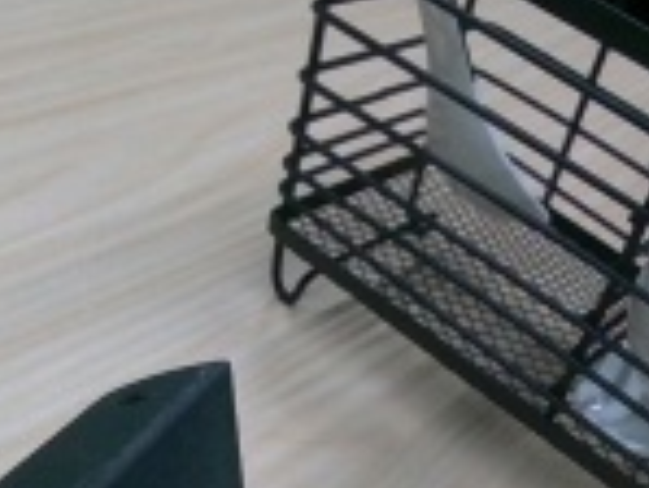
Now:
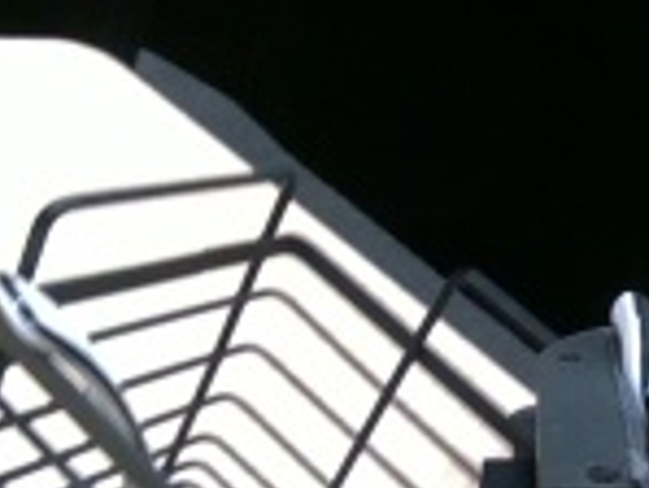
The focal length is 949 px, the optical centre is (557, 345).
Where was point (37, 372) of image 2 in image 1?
out of view
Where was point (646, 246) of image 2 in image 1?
out of view
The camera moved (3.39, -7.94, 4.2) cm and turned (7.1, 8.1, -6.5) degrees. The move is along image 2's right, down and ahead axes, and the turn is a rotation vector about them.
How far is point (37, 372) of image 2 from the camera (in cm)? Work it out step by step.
Same point in image 1: out of view, so can't triangulate
Estimated depth ~ 15.9 cm
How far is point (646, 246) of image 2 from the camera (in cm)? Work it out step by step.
Same point in image 1: out of view, so can't triangulate
Estimated depth ~ 130.8 cm
